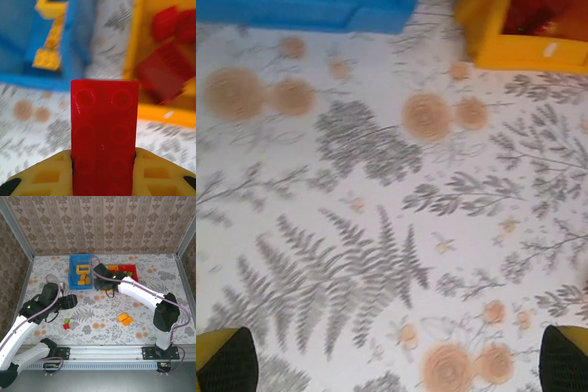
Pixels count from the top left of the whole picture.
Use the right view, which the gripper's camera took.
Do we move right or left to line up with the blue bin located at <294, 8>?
Left.
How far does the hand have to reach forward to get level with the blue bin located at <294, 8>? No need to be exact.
24 centimetres.
